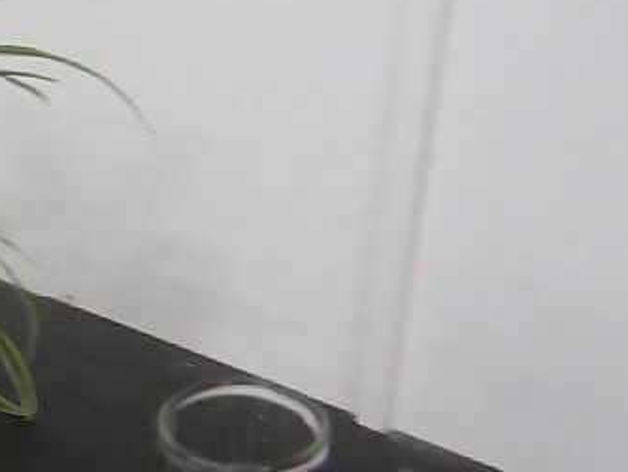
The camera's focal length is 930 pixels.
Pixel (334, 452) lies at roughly 29.3 in from the camera.
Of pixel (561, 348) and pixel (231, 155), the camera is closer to pixel (561, 348).
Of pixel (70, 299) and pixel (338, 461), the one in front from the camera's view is pixel (338, 461).
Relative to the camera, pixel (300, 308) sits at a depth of 32.4 in.
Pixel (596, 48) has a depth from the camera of 25.4 in.
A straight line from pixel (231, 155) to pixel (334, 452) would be 11.0 in long.
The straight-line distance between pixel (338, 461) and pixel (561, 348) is 7.6 in.
